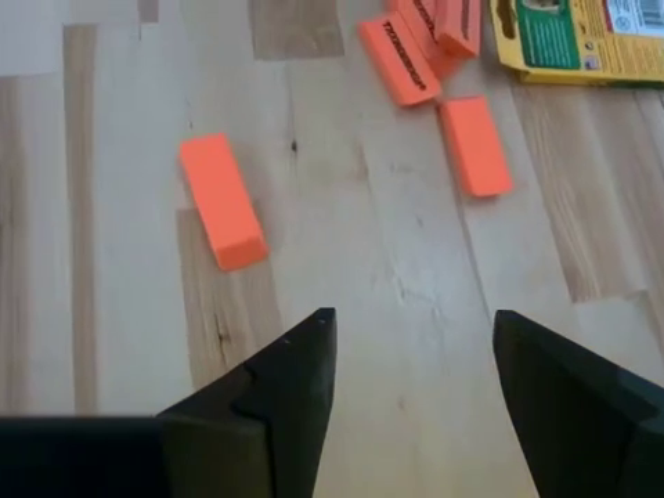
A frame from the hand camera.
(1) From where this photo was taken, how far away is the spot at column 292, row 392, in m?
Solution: 0.070 m.
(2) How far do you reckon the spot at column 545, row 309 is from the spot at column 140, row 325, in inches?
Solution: 7.1 in.
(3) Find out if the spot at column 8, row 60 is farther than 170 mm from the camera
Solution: Yes.
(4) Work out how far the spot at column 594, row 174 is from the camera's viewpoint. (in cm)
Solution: 22.7 cm.
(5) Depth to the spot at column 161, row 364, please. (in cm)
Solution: 18.9 cm.
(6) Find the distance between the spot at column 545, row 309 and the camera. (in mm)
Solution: 206 mm.
